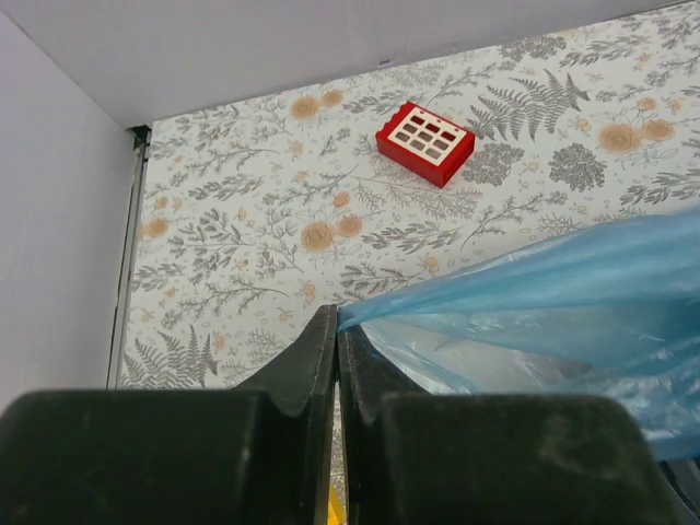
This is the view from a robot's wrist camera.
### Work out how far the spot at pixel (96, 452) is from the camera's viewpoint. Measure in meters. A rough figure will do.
Approx. 0.03 meters.

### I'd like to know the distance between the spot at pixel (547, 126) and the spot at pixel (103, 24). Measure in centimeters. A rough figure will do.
Approx. 54 centimeters.

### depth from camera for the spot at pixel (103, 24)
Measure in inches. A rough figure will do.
Approx. 20 inches.

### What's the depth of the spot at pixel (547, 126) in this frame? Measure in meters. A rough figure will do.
Approx. 0.50 meters.

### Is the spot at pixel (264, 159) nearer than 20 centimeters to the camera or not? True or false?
False.

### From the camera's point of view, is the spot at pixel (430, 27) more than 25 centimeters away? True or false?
True.

